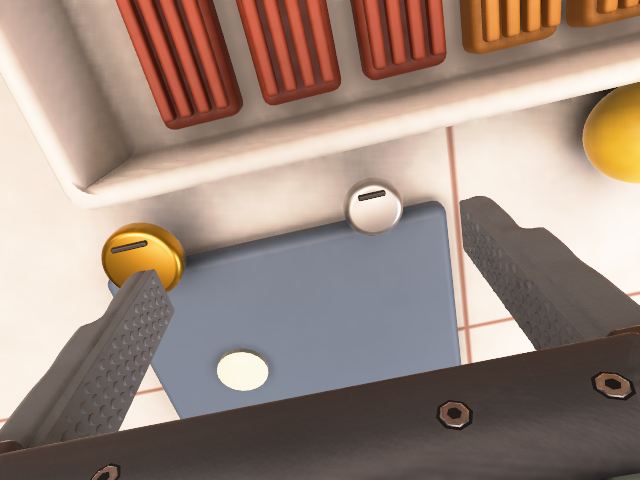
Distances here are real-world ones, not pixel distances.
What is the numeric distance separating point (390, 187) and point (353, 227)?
1.15 inches

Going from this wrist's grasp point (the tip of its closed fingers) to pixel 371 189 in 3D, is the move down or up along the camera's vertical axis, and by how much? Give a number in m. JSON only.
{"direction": "up", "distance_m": 0.033}

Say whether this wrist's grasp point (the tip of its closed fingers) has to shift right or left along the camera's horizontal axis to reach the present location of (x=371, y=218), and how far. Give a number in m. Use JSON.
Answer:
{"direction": "right", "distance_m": 0.032}

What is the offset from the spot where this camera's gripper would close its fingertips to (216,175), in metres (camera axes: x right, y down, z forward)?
(-0.041, -0.035, 0.028)

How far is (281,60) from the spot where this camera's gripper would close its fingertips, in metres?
0.097

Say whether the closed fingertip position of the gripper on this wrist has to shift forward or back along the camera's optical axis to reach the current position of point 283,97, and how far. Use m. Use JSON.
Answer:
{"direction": "forward", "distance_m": 0.051}

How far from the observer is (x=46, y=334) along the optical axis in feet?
0.987

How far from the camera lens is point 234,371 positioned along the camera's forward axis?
29.1 cm

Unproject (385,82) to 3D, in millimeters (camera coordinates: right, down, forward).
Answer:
(35, -84, 222)

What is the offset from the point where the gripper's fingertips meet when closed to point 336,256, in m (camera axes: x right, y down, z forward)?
(0.014, 0.004, 0.107)

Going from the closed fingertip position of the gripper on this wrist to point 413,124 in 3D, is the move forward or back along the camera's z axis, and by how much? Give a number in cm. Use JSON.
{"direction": "forward", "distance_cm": 2.1}

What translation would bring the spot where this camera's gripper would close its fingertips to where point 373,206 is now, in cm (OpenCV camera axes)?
(3.2, -2.4, 6.7)

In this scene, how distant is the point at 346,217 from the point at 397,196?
0.029m

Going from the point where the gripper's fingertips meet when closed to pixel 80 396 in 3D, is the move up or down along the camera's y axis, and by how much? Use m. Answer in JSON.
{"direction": "down", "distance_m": 0.031}

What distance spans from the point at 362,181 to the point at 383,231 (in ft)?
0.098

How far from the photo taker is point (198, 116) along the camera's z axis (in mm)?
206

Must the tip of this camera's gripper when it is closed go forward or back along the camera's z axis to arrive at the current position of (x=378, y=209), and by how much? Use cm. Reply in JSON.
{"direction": "forward", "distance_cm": 6.8}

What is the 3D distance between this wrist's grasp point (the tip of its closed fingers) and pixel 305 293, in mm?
122

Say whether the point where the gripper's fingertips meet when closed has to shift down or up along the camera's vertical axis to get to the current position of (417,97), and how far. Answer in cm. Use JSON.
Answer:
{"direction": "up", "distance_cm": 7.4}

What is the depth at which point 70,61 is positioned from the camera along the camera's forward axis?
0.636 ft
